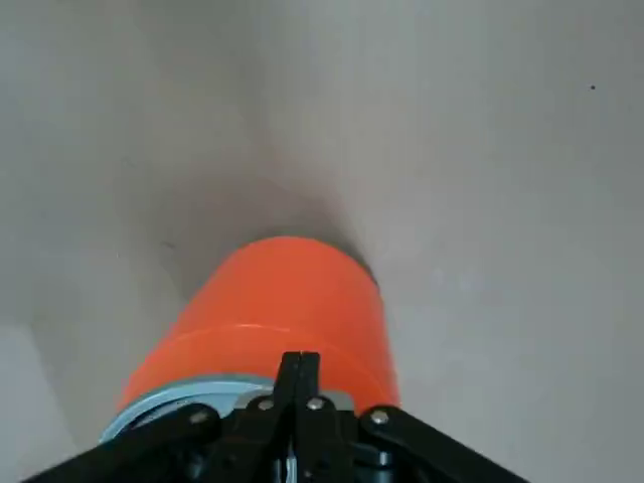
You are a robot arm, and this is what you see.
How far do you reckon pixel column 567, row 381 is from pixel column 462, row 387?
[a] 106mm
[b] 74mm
a
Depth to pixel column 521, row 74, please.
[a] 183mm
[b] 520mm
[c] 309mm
c
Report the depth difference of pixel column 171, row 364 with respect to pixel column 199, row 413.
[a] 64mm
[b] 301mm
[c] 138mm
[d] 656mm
a
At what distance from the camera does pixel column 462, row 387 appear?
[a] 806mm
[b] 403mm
b
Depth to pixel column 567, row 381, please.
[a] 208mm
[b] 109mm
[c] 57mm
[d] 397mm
d
